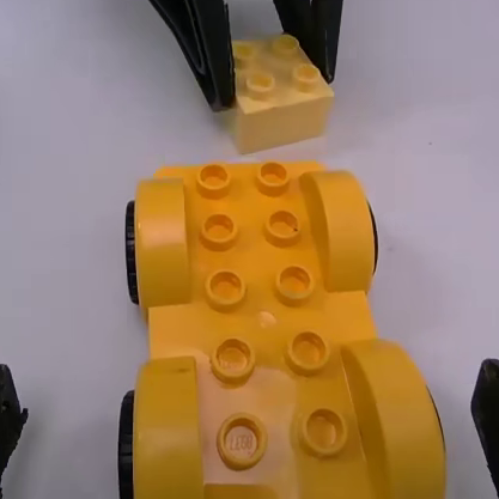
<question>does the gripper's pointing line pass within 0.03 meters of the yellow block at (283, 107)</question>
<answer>no</answer>
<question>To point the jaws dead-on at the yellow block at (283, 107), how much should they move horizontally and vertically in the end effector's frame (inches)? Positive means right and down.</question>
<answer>[0.5, -1.5]</answer>
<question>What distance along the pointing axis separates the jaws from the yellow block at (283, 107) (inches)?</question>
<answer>3.1</answer>
